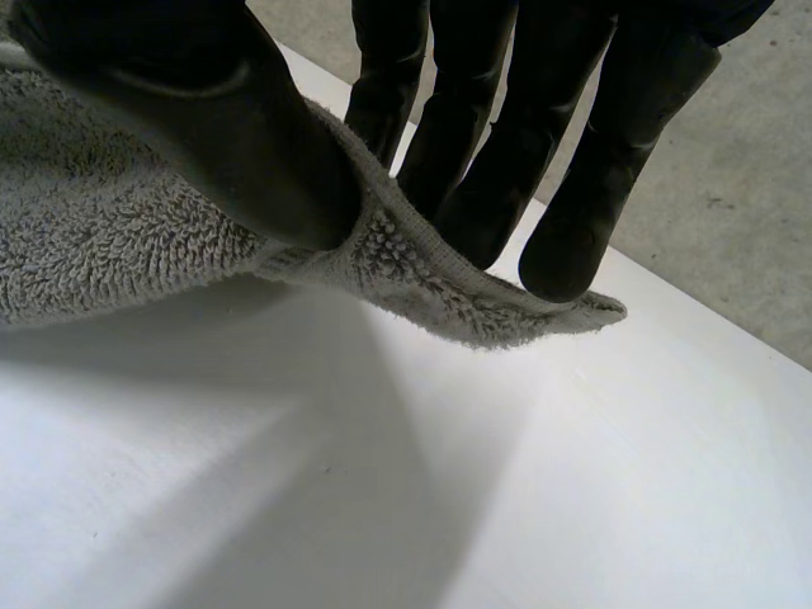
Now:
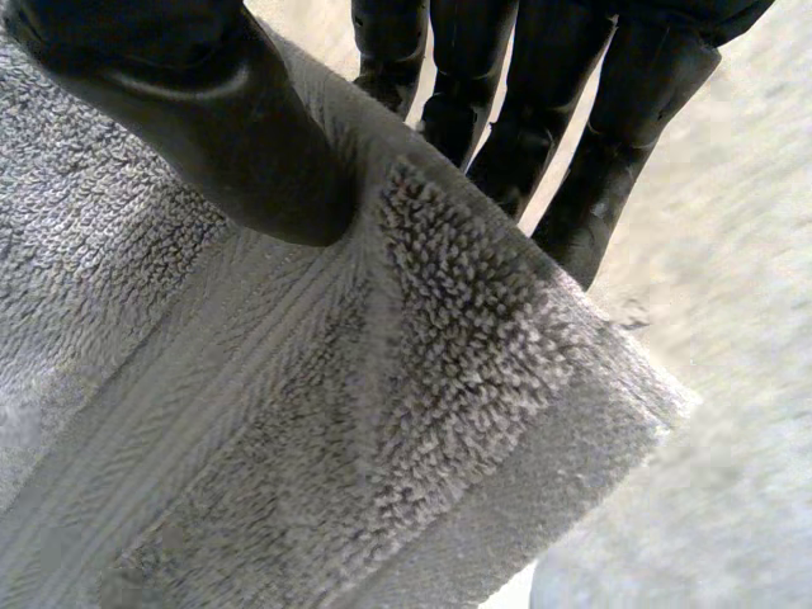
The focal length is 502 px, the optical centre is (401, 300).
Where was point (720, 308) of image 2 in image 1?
out of view
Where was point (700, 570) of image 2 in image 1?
out of view
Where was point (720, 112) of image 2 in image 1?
out of view
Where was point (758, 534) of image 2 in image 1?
out of view
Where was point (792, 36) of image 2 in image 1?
out of view
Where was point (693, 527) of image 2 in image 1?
out of view
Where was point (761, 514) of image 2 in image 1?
out of view
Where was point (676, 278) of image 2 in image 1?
out of view
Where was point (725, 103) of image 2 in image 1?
out of view
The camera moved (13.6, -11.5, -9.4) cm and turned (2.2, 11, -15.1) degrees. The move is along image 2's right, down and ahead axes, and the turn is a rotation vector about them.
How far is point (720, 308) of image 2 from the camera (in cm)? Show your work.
Match in image 1: out of view, so can't triangulate
Depth ≈ 60.4 cm
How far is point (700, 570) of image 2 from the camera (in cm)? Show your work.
Match in image 1: out of view, so can't triangulate
Depth ≈ 66.1 cm
